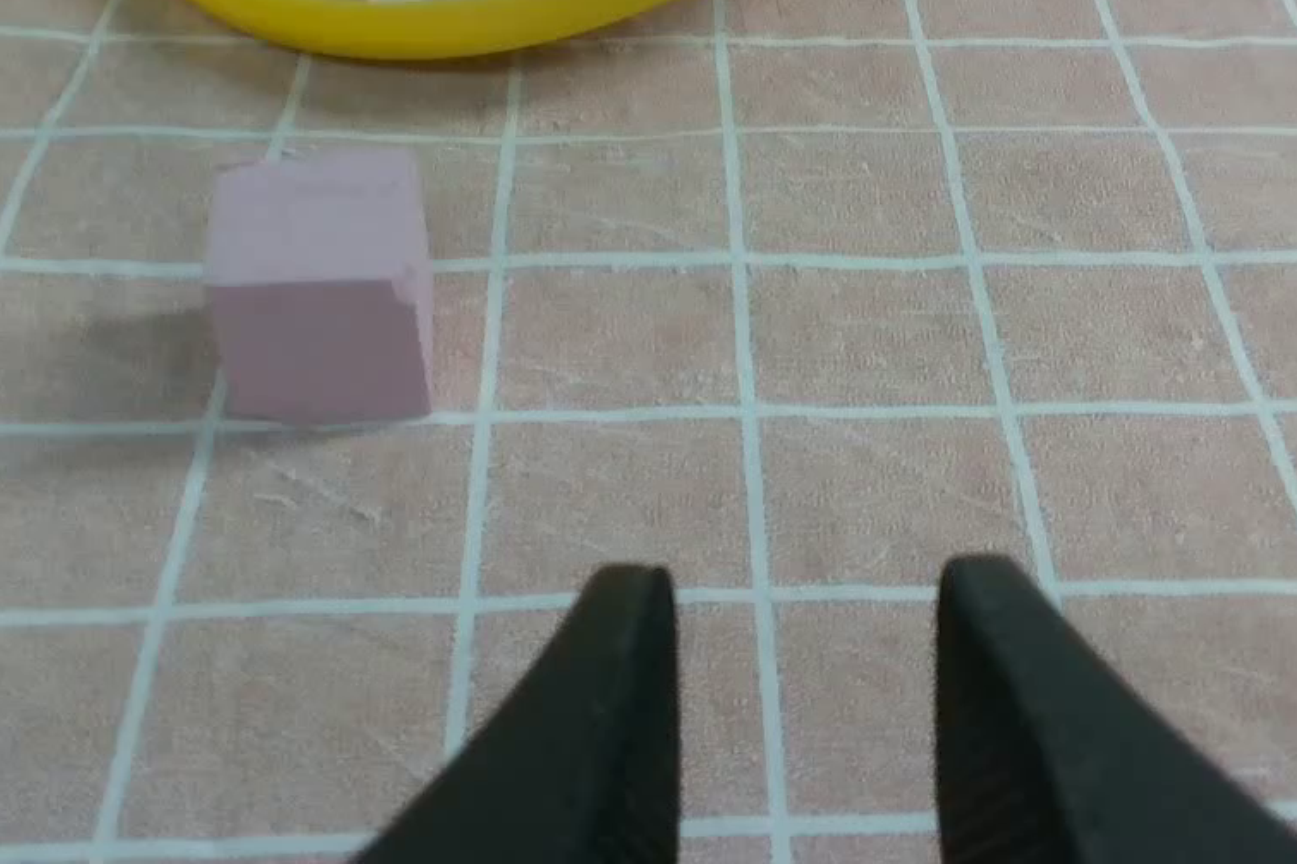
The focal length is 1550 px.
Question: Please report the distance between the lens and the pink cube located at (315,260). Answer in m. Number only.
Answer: 0.256

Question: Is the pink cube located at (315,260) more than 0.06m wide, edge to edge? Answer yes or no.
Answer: No

